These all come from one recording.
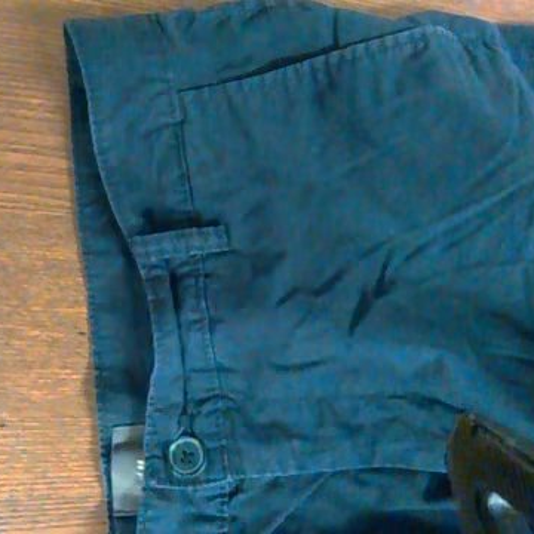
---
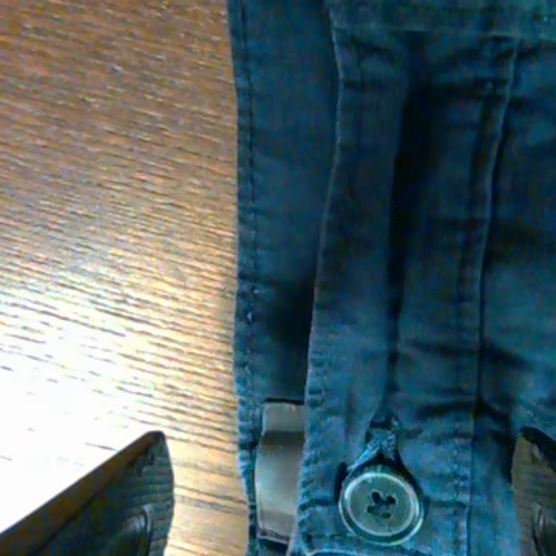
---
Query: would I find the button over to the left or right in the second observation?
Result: Right.
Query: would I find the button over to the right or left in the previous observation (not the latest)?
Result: Left.
